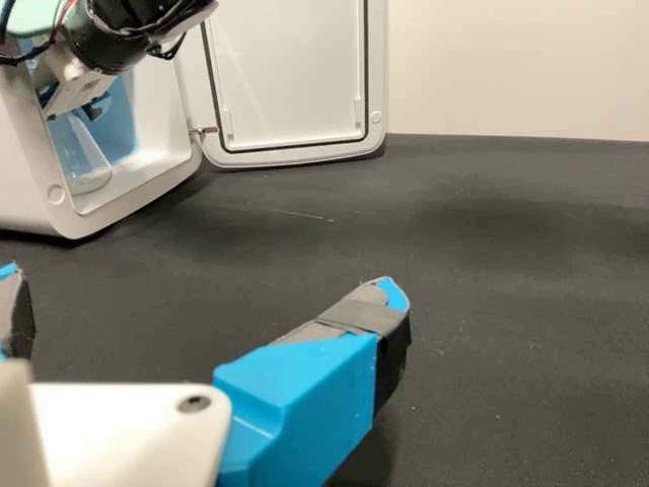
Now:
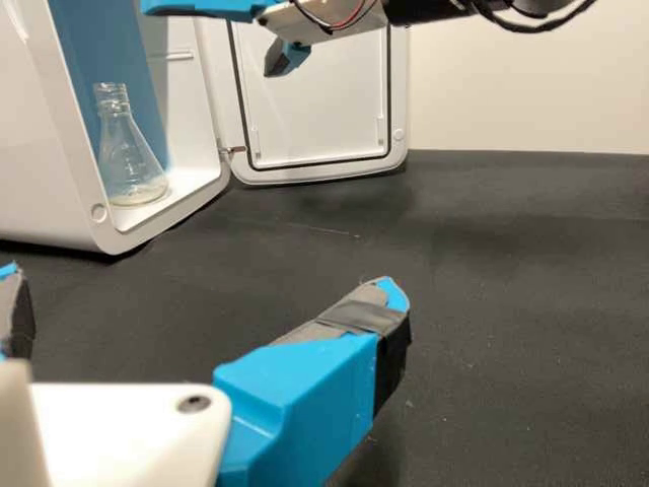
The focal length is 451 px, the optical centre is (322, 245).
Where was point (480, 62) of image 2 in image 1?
[459, 44]
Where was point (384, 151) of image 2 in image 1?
[362, 134]
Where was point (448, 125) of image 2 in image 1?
[427, 109]
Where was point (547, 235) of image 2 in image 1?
[527, 220]
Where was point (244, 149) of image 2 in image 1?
[216, 130]
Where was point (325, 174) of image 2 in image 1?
[300, 157]
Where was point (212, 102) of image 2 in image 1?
[181, 79]
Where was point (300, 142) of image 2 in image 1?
[275, 123]
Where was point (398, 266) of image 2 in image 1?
[377, 251]
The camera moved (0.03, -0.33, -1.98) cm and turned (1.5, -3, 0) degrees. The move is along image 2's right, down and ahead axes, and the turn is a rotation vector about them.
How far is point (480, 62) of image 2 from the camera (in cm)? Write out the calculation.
Match in image 1: (459, 44)
Lens distortion: small
Without the rotation = (459, 44) rotated by (-1.5, 3, 0) degrees = (484, 55)
Shift in y = 55 - 62 = -7 px, too small to triangulate
Depth: about 70.7 cm
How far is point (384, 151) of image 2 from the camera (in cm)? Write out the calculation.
Match in image 1: (362, 134)
Lens distortion: small
Without the rotation = (362, 134) rotated by (-1.5, 3, 0) degrees = (386, 146)
Shift in y = 146 - 151 = -5 px, too small to triangulate
Depth: about 67.3 cm
